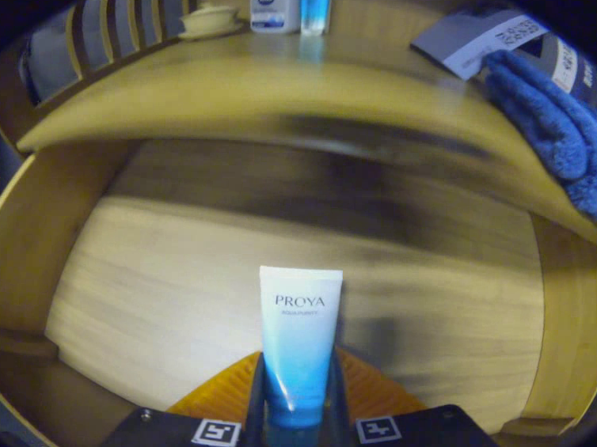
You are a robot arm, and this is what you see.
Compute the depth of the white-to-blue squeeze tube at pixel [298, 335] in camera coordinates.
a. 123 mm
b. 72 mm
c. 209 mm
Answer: a. 123 mm
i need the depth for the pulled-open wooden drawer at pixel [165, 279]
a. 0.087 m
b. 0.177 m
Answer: b. 0.177 m
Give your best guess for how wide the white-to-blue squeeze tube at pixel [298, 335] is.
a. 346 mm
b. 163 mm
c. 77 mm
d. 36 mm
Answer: d. 36 mm
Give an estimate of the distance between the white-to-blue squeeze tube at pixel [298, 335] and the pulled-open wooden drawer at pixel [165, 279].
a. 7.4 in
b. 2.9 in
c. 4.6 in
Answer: c. 4.6 in
